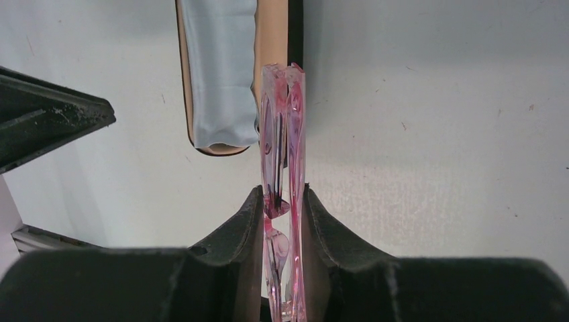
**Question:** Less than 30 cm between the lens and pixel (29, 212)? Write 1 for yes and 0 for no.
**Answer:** 0

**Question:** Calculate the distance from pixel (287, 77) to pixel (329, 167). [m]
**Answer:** About 0.142 m.

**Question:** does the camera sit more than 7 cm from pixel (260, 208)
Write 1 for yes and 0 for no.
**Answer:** 1

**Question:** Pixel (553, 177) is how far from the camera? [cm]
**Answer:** About 18.8 cm.

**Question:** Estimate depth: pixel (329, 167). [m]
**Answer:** About 0.254 m.

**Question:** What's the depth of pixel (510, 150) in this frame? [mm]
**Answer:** About 193 mm.

